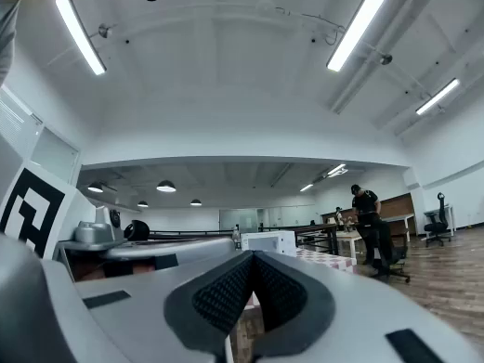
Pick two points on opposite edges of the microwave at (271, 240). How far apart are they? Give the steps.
Physical size ≈ 47.4 cm
Edges: (241, 236), (295, 244)
Apparent size = √((295 - 241)² + (244 - 236)²) = 55 px
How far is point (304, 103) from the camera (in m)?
2.726
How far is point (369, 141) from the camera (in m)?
2.788
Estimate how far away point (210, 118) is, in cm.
224.1
